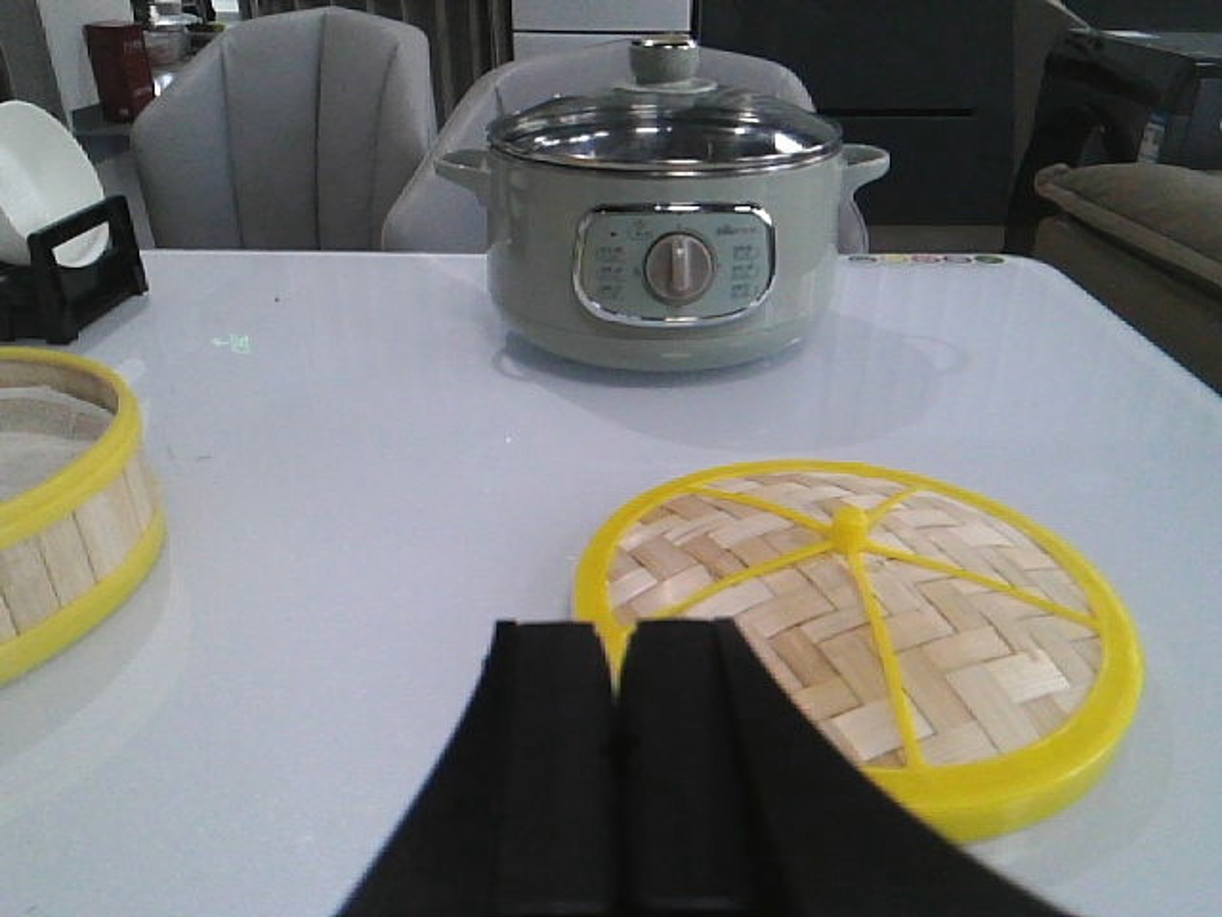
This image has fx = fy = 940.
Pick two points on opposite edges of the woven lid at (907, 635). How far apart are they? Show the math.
Physical size ≈ 21.4 cm
Endpoints: (640, 498), (1116, 742)
Size in pixels = sqrt((1116 - 640)^2 + (742 - 498)^2) = 535 px
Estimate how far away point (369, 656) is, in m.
0.38
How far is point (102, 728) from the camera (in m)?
0.35
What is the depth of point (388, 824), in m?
0.31
